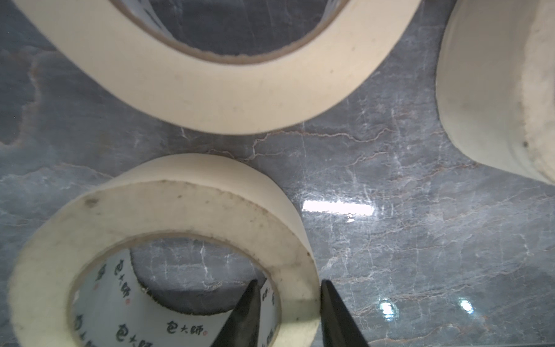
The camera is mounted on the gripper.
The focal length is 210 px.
The 3D distance between the surface at 465,146 and the surface at 212,16 comes to 5.3in.
The depth of the surface at 502,300 exceeds that of the surface at 212,16 by 2.9in.
Of the surface at 489,46 and the surface at 390,272, the more distant from the viewpoint is the surface at 390,272.
